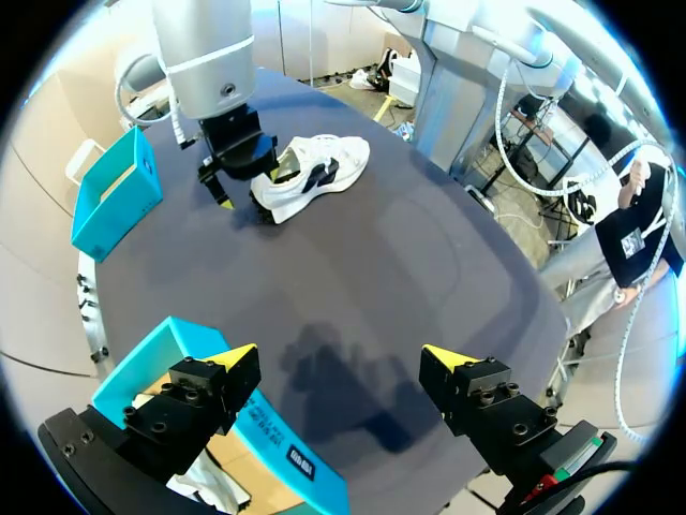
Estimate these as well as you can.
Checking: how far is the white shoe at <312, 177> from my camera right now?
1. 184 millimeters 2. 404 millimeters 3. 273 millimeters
2.
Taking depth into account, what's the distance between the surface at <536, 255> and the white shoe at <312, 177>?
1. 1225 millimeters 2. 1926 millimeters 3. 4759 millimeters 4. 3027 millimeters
2.
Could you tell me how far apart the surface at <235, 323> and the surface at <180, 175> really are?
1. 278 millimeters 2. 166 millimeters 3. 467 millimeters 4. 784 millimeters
3.
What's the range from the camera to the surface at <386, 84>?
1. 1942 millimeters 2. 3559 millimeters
1.
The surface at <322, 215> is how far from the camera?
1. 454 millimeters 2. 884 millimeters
1.
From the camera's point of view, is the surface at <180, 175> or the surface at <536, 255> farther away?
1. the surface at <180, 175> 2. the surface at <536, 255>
2.
